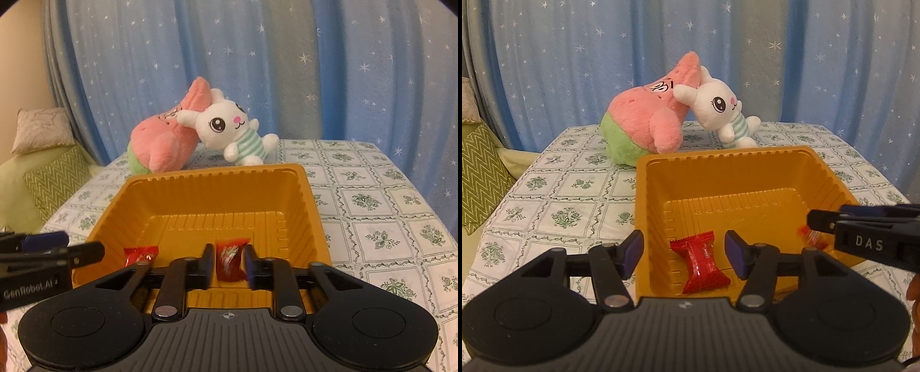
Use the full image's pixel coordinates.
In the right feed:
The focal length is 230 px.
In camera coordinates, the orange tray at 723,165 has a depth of 32 cm.
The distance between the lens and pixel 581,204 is 33 cm.
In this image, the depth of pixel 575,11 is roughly 55 cm.
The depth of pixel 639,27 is 63 cm.
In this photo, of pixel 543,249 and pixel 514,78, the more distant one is pixel 514,78.
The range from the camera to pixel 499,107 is 81 cm.
